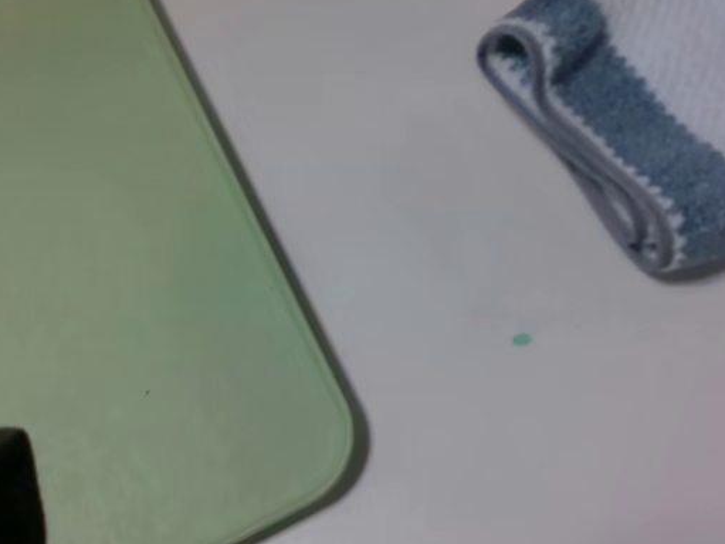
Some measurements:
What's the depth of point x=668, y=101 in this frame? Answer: 41.3 cm.
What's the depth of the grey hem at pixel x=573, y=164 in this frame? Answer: 42.8 cm.
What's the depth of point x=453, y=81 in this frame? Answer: 48.0 cm.
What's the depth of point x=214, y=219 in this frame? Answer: 46.2 cm.
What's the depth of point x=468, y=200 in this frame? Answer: 45.0 cm.
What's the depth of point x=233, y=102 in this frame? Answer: 49.2 cm.
